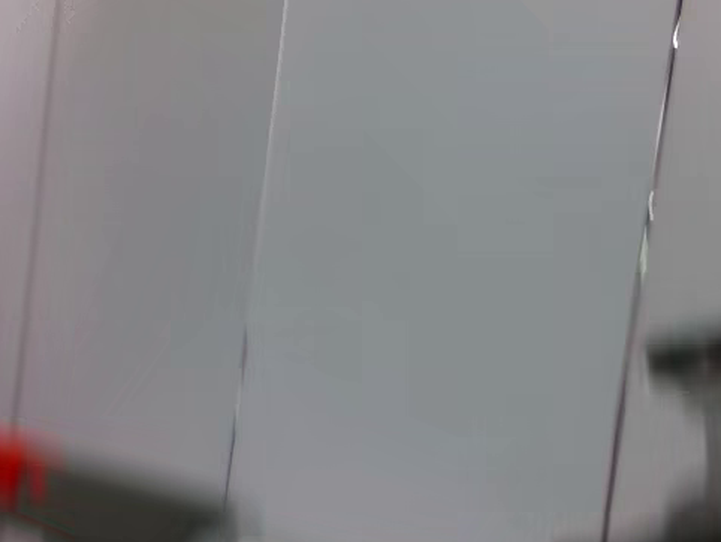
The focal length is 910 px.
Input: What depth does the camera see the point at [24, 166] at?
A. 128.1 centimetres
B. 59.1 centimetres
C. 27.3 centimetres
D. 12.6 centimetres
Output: B.
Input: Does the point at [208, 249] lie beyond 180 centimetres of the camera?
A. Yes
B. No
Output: B.
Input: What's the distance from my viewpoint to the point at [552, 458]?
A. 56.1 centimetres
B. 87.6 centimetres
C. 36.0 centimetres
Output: B.
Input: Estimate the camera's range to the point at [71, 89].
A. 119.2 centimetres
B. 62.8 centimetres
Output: B.
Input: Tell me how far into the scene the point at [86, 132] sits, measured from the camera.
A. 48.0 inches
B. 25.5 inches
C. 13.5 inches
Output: B.
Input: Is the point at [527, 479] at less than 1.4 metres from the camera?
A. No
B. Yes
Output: B.
